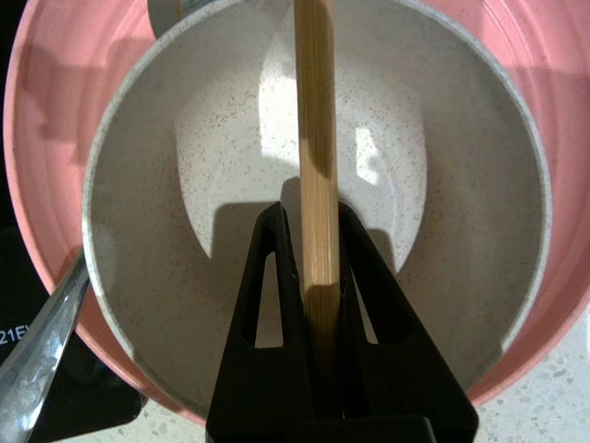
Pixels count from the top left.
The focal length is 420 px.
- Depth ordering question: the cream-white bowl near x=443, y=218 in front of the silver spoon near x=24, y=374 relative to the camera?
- No
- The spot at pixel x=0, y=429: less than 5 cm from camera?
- No
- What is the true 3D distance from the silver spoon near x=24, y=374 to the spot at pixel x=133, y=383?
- 32 mm
